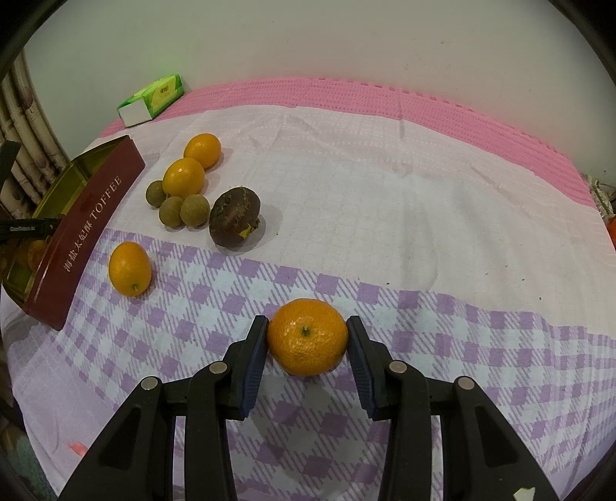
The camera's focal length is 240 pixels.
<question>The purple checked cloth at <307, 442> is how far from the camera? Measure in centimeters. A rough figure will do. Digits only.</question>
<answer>10</answer>
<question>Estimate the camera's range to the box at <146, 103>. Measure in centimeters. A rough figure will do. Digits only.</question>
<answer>30</answer>
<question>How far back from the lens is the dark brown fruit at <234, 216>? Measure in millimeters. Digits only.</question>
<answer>138</answer>
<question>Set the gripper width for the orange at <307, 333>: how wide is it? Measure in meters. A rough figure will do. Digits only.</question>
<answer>0.04</answer>
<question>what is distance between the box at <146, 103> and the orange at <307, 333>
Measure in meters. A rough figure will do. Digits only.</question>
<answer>0.50</answer>
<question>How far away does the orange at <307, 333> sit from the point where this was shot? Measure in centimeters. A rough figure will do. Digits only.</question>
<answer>10</answer>
